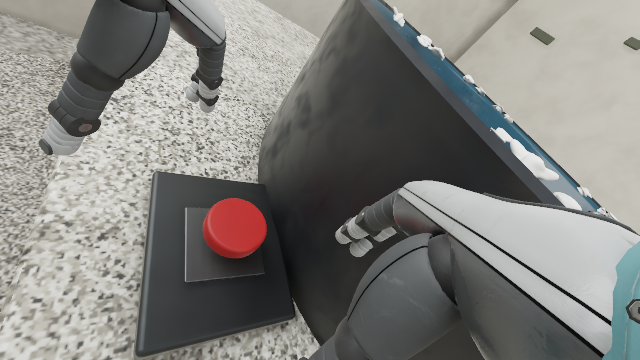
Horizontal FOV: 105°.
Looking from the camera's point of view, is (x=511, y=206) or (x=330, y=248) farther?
(x=330, y=248)

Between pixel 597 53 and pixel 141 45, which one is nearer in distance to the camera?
pixel 141 45

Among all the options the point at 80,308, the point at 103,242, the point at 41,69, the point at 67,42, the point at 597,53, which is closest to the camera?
the point at 80,308

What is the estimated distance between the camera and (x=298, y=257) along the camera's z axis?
31.9cm

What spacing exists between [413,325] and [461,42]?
254.5cm

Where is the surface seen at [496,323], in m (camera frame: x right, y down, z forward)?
(0.039, 0.031, 0.054)

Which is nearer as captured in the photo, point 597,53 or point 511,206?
point 511,206

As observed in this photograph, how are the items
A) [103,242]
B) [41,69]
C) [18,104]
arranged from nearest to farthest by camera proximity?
[103,242] < [18,104] < [41,69]

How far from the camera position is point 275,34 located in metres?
0.896

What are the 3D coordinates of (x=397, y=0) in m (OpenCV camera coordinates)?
(0.507, -1.174, 1.613)

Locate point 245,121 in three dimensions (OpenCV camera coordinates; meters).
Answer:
(-0.152, -0.119, 0.504)

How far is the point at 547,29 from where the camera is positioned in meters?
1.598

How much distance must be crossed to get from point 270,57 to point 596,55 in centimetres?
187.9

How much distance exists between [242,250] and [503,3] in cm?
256.7

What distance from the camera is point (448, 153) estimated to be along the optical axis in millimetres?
187

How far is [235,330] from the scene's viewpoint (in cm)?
25.5

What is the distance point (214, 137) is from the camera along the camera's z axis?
430 mm

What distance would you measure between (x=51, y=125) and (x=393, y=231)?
225mm

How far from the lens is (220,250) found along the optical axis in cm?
25.2

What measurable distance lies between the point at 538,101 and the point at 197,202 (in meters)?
2.084

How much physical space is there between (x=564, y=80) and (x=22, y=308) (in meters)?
2.278

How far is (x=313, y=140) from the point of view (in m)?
0.304

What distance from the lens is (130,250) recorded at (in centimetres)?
26.5
